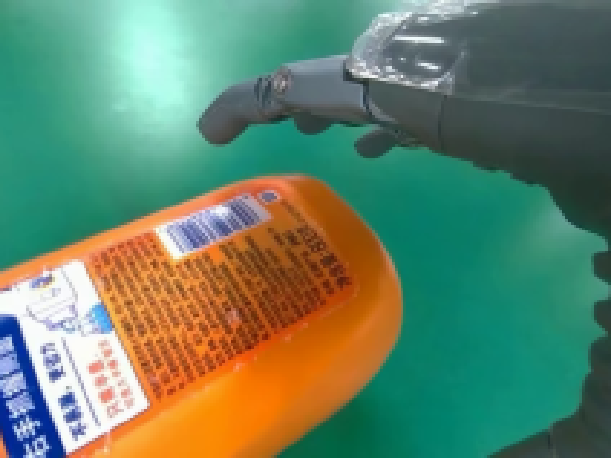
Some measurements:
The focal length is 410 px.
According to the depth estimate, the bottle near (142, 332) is 4.1 in from the camera.
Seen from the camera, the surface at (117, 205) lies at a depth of 8.7 in.
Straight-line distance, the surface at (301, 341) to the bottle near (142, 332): 1.6 in.
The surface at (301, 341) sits 4.4 in from the camera.
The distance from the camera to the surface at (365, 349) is 4.8 in.
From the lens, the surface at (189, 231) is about 5.0 in away.
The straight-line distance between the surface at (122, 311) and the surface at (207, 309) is 0.8 in.
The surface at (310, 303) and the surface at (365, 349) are 0.9 in apart.
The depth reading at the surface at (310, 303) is 4.6 in.
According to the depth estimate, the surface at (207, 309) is 4.4 in from the camera.
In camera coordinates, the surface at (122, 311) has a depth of 4.2 in.
